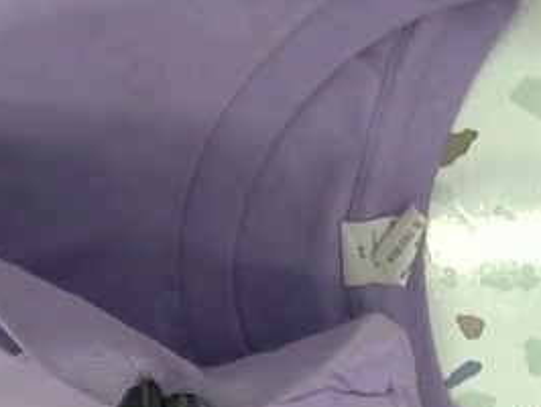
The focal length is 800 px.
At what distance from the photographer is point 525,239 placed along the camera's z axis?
283 mm

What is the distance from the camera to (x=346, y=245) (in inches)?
11.29

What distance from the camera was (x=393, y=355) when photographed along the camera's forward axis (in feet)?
0.929

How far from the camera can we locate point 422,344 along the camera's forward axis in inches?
11.58

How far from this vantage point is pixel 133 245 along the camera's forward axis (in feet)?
0.956

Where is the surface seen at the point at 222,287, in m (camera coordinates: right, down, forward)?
(-0.018, 0.031, 0.293)

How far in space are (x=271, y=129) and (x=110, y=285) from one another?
0.084 metres

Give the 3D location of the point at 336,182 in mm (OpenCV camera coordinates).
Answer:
(22, -7, 281)

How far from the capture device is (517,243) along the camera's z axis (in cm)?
28.3

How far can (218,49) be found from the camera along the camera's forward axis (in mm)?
270

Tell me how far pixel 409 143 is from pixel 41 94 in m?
0.126

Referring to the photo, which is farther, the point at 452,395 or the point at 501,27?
the point at 452,395

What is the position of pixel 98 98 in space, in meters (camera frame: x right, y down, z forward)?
(-0.060, -0.036, 0.277)

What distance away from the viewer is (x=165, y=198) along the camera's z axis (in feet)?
0.938

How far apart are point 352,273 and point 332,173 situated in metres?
0.037

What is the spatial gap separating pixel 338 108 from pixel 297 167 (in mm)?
24

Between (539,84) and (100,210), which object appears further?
(100,210)

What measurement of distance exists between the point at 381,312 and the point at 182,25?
12.1cm

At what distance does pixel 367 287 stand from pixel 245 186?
5.7cm

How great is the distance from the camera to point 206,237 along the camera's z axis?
11.37 inches
